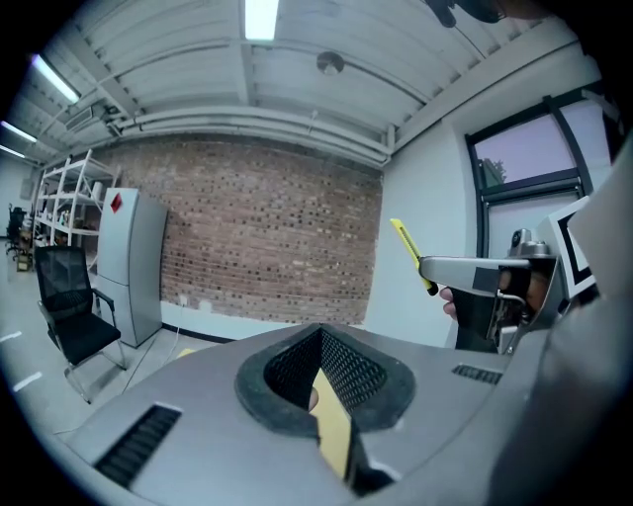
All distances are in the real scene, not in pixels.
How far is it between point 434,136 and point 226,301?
2.753 m

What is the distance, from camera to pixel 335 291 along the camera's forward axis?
1.735 metres

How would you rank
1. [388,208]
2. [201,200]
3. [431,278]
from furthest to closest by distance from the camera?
[388,208] → [201,200] → [431,278]

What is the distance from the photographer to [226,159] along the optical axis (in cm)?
139.2

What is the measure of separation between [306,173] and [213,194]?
1072mm

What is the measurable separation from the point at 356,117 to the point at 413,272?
1.818 m

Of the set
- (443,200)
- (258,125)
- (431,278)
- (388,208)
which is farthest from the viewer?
(388,208)

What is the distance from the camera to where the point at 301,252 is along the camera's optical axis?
5.342ft

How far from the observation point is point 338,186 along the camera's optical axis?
1722mm

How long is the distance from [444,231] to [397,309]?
0.872m

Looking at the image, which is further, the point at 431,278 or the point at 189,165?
the point at 189,165

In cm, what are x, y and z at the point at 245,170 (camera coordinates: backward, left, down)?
(-145.4, 80.7, -89.8)

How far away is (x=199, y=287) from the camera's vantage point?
135.6 centimetres

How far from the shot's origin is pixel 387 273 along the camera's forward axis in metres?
1.606

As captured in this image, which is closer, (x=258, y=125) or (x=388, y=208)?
(x=258, y=125)

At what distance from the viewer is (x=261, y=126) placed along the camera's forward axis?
1258 mm

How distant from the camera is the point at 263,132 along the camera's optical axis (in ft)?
4.447

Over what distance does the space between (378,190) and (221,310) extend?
2439mm

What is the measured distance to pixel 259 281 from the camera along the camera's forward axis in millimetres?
1524

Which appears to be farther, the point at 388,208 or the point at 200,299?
the point at 388,208

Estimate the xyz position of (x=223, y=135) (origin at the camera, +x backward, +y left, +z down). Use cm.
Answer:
(-135.6, 114.9, -139.3)

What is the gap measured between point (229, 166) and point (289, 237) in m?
1.071

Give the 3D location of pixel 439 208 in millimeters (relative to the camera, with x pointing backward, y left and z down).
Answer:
(-1034, -1024, -362)
